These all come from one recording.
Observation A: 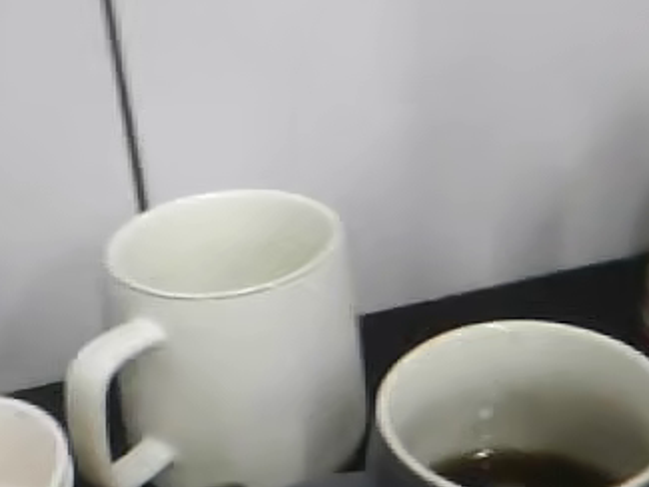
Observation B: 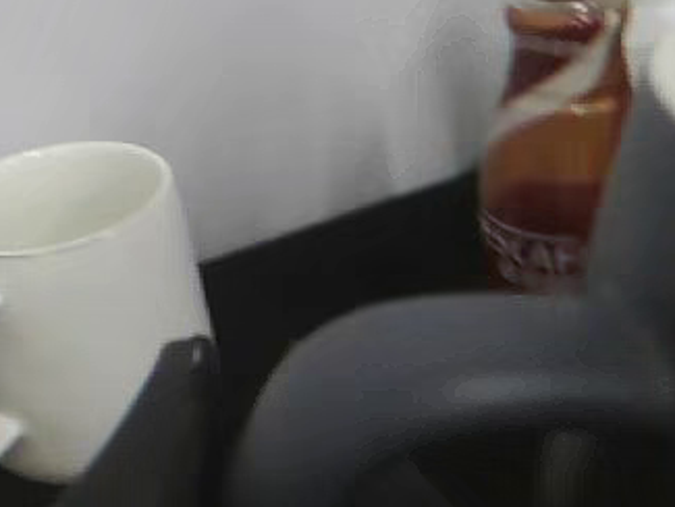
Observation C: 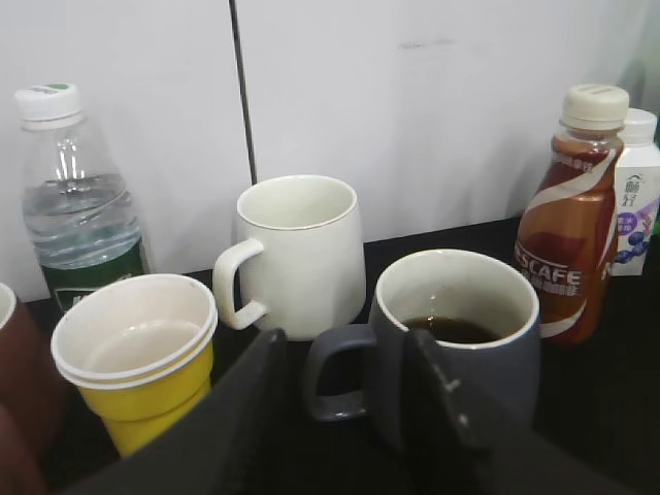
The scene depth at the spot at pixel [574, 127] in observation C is 28 centimetres.
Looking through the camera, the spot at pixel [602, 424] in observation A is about 28 centimetres away.
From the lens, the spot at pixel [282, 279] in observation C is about 33 centimetres away.
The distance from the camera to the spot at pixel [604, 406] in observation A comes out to 27 centimetres.
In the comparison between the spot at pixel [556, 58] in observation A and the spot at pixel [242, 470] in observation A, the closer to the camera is the spot at pixel [242, 470] in observation A.
